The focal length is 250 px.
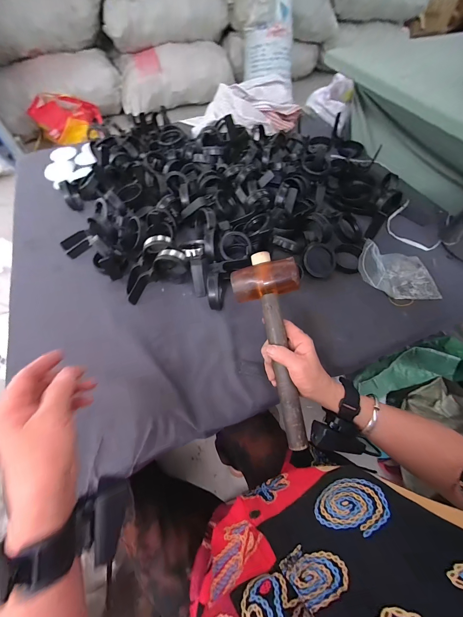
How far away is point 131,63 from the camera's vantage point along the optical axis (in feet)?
5.780

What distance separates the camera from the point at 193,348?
0.448 m

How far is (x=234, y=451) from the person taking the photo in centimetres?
45.3

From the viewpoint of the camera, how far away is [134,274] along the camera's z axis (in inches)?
20.36

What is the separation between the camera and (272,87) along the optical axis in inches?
31.83

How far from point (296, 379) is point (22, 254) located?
637 mm

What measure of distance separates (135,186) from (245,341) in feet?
1.567

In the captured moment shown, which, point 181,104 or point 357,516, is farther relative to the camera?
point 181,104

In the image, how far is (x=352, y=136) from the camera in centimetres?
81.4

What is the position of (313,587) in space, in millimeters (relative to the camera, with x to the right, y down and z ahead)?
(66, 224, 203)

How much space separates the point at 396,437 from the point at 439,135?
681 millimetres

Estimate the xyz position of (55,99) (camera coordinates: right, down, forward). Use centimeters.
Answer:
(-109.9, -130.3, 157.2)

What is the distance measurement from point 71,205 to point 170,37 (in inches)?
75.09

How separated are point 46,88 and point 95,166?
171.9 cm

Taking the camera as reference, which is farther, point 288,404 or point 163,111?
point 163,111

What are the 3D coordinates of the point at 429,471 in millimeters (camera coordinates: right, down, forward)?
(254, 209, 324)

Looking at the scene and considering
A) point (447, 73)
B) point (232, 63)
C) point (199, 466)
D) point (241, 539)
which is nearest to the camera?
point (241, 539)

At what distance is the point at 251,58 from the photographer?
1.787 m

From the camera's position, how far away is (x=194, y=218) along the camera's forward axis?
577 millimetres

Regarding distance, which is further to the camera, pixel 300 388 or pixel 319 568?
pixel 300 388

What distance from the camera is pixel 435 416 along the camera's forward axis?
2.216ft

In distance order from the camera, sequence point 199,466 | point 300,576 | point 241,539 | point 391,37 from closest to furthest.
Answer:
point 300,576 < point 241,539 < point 199,466 < point 391,37

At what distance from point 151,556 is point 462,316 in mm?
886
